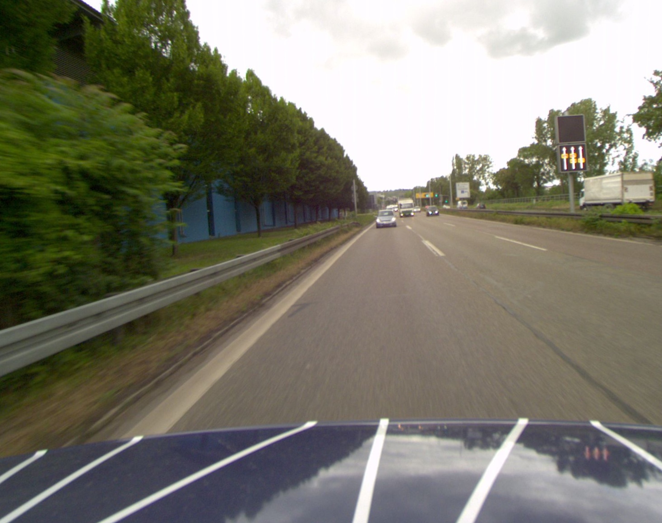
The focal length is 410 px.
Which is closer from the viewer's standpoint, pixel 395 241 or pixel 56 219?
pixel 56 219

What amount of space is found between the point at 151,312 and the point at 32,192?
180 centimetres

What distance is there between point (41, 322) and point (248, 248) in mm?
18771

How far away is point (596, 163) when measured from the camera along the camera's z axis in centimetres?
5484

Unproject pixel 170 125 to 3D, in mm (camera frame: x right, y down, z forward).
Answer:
(-5842, -5127, 15772)

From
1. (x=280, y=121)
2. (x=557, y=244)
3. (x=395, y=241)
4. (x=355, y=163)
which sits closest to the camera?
(x=557, y=244)

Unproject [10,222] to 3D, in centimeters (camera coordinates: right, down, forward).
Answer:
(-275, -37, 400)

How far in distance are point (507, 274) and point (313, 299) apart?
16.0 feet

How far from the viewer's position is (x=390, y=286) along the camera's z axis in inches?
350

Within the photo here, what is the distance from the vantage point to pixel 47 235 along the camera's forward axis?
156 inches

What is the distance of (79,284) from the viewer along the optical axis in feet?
16.0

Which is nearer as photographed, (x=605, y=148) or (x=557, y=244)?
(x=557, y=244)

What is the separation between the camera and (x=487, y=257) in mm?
12727

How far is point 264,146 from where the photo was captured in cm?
2911

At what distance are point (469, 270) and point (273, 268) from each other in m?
5.06

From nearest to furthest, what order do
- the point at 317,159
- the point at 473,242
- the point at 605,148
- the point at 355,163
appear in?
the point at 473,242 → the point at 317,159 → the point at 605,148 → the point at 355,163

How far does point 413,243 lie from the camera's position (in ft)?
62.7

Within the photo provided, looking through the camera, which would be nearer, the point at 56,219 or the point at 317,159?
the point at 56,219

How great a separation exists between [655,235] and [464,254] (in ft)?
22.3

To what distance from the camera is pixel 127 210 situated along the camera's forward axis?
5.24 metres

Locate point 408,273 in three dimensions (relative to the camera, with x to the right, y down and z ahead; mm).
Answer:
(2129, 312, 10822)

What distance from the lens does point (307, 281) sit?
33.5 feet

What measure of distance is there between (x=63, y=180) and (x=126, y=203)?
4.01ft
